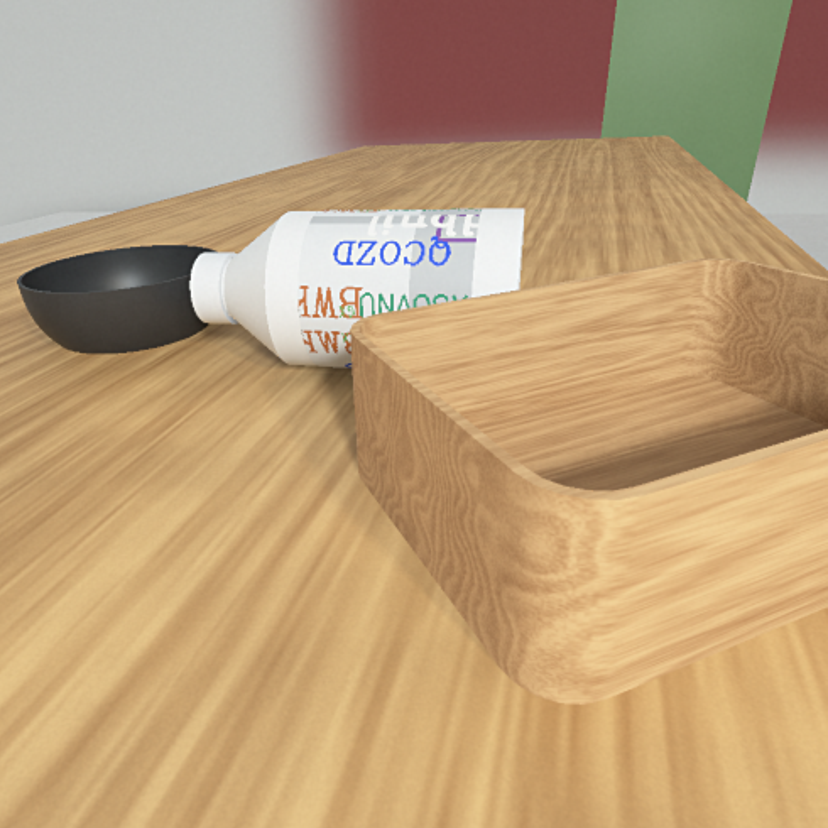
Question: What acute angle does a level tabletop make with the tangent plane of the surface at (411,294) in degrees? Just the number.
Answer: 75

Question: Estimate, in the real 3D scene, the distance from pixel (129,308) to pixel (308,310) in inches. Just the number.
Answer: 4

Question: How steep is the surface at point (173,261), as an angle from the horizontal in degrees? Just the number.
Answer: 85

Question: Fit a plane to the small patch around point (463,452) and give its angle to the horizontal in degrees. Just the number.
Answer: 90

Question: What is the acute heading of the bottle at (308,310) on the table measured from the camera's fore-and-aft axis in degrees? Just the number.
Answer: 80

